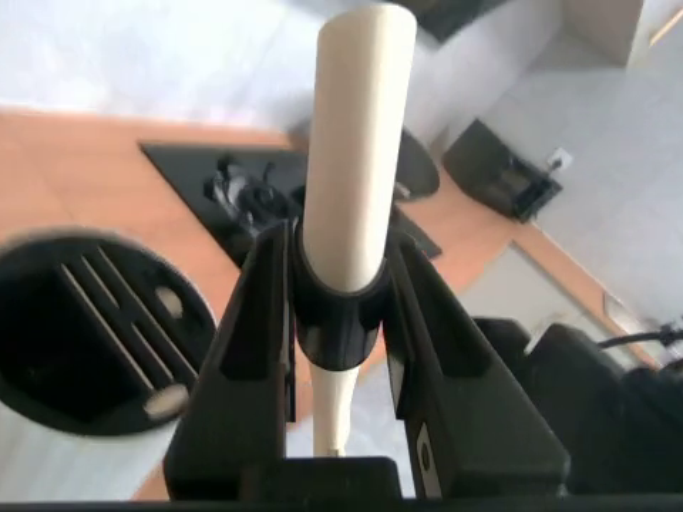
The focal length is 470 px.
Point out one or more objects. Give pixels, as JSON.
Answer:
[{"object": "holder", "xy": [60, 354]}]

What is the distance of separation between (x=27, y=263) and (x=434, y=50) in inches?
48.50

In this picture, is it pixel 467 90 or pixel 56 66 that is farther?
pixel 467 90

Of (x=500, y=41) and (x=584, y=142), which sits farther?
(x=584, y=142)

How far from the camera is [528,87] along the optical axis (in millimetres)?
1870

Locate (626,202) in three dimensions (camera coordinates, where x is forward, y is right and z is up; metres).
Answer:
(1.783, 1.036, 0.194)

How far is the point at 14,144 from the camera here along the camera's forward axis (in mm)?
574

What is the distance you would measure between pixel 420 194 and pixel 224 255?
0.54 meters

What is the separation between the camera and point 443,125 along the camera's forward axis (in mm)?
1734

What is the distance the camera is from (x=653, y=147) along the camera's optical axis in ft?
5.64

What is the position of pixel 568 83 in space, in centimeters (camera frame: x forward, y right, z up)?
(180.8, 84.0, 64.4)

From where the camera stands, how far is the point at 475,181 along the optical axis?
1.66 meters

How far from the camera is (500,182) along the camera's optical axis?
5.373 feet

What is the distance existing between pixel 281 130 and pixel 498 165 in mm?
902

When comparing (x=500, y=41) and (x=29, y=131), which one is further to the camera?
(x=500, y=41)

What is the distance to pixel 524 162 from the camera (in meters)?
1.61

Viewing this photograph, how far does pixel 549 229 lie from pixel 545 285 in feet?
1.27

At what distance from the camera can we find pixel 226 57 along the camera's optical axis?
0.80 metres
